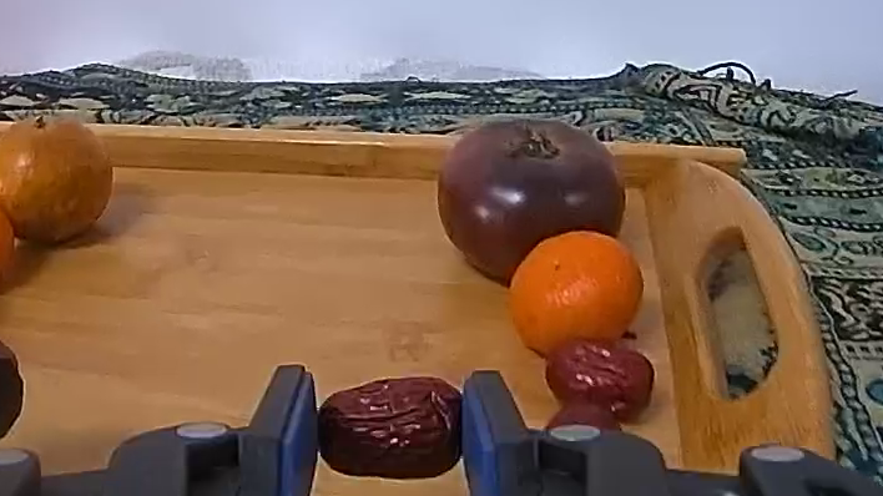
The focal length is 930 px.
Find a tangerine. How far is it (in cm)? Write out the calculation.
Location: (576, 293)
Opposite edges: (509, 305), (642, 276)
Apparent size = √((642 - 509)² + (305 - 276)²) = 136 px
Physical size ≈ 4.0 cm
Distance = focal length × physical size / apparent size = 930 × 4.0 / 136 = 27.4 cm
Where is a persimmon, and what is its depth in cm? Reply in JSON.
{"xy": [529, 200], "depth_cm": 29.9}
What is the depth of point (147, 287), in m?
0.320
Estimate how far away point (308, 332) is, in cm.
29.4
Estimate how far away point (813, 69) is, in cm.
60.8
